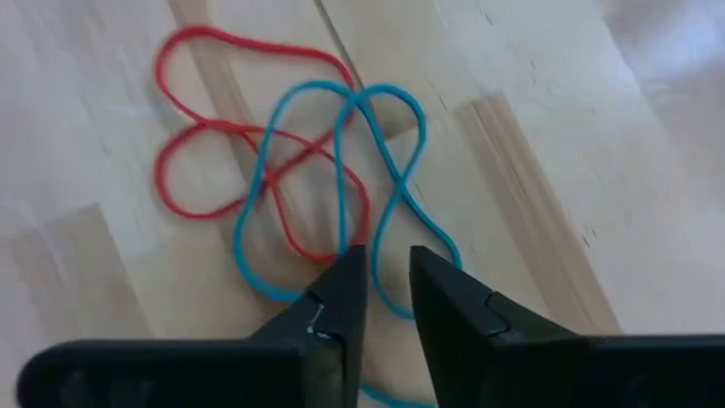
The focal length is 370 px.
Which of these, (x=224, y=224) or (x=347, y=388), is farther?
(x=224, y=224)

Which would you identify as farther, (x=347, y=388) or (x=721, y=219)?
(x=721, y=219)

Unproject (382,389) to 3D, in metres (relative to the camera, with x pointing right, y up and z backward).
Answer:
(0.007, -0.056, -0.111)

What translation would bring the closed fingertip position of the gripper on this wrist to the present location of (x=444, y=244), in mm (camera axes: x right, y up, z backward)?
(16, 5, -7)

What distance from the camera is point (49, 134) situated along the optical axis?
4.49 inches

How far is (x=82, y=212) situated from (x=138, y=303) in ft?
0.11

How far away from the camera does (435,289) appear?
0.08 meters

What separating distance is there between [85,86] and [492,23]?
0.439 feet

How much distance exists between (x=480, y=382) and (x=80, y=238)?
118 millimetres

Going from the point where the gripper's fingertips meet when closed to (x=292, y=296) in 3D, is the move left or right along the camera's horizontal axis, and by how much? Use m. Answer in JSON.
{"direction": "left", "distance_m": 0.031}

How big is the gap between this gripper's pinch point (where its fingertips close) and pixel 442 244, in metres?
0.02

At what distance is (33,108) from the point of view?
0.376 feet

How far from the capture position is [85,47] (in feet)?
0.38

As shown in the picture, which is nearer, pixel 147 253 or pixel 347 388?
pixel 347 388

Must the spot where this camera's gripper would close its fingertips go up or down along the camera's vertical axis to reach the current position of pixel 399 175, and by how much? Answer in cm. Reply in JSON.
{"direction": "up", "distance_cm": 2.7}

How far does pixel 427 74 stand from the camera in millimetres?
121

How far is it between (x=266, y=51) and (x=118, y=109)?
50mm

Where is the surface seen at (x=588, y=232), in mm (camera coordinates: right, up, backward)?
(73, -10, -118)

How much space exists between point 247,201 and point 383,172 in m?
0.04

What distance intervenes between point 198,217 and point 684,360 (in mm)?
113

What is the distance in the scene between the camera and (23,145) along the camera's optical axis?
0.11 meters

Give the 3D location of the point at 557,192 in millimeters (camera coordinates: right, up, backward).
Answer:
(64, 3, -119)

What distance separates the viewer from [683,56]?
0.12m

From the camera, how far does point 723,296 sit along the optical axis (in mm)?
118

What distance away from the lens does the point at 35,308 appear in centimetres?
10.9
